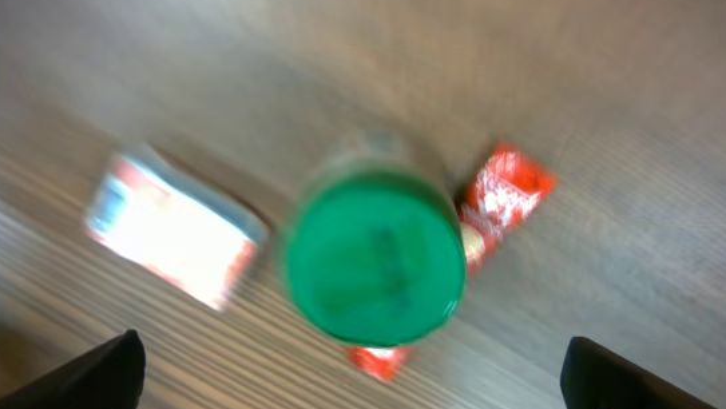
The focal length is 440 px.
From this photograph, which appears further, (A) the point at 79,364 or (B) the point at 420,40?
(B) the point at 420,40

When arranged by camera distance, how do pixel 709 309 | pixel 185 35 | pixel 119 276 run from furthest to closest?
pixel 119 276, pixel 709 309, pixel 185 35

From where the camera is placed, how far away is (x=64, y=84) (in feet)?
0.788

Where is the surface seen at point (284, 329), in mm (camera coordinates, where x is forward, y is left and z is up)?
(280, 51, -81)

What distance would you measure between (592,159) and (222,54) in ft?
0.659

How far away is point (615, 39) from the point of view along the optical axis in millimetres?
205

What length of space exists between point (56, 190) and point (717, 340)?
403 millimetres

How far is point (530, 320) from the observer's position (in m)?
0.260

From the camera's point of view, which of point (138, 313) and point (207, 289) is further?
point (138, 313)

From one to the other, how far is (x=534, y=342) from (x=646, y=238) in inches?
3.41

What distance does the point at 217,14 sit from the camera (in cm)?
21.9

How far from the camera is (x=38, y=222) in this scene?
0.896 feet

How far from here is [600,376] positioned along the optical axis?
0.082 meters

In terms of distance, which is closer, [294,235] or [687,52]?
[294,235]

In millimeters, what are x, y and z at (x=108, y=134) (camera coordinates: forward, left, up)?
(247, 148, 41)

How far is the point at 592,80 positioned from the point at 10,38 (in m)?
0.312

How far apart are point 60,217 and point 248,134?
0.140 m

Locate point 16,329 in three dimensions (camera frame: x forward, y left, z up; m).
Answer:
(0.306, 0.250, -0.090)

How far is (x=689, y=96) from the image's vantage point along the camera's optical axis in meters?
0.210

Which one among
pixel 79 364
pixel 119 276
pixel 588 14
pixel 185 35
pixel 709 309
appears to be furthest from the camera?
pixel 119 276

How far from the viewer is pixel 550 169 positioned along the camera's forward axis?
229 millimetres

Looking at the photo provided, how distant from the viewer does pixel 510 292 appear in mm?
255

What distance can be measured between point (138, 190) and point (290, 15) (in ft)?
0.403
